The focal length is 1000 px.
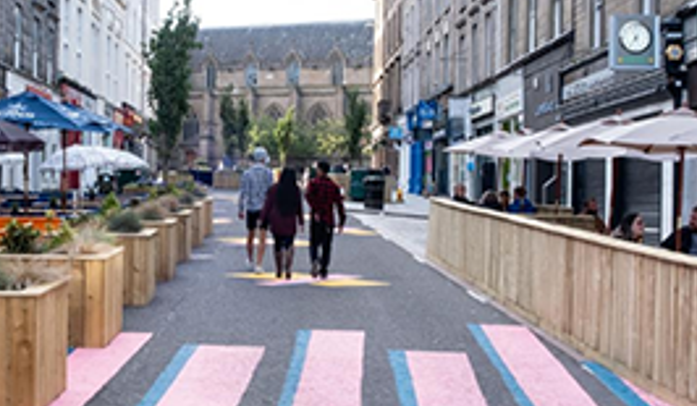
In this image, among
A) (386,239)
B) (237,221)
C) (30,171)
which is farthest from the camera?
(30,171)

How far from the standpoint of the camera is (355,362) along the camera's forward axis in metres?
8.23

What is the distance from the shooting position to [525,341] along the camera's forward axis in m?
9.61

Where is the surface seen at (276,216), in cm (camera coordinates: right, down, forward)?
(-100, 18, 1367)

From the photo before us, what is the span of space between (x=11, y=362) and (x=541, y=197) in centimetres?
2362

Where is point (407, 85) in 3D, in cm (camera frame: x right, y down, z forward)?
(302, -624, 5357)

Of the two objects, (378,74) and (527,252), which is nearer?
(527,252)

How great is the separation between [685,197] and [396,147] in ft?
134

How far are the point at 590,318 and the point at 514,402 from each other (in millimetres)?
2057

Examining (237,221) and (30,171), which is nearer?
(237,221)

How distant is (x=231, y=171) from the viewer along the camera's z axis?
231ft

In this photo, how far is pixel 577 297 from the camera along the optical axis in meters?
9.41

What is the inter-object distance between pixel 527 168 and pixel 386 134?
89.3ft

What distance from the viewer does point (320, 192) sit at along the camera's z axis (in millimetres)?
13899

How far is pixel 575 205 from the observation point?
24.8m

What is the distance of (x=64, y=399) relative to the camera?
6571 mm

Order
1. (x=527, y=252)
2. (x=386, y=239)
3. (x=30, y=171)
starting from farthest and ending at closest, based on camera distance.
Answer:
(x=30, y=171) > (x=386, y=239) > (x=527, y=252)

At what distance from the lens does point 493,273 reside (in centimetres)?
1292

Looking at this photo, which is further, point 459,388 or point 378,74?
point 378,74

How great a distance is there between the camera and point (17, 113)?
15040 mm

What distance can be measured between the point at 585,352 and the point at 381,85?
192 ft

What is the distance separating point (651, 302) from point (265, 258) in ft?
34.6

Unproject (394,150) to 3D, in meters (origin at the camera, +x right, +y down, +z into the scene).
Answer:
(2.67, -3.20, 61.65)
